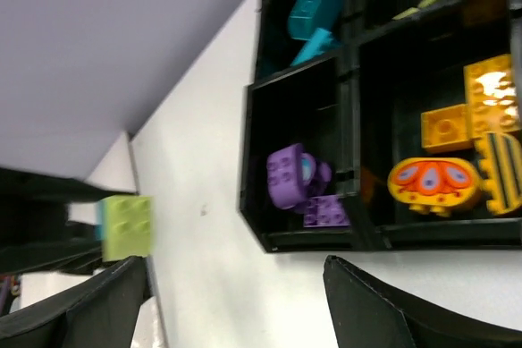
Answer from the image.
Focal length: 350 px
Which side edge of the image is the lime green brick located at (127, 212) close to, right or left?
Left

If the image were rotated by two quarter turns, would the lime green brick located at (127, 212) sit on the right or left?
Right

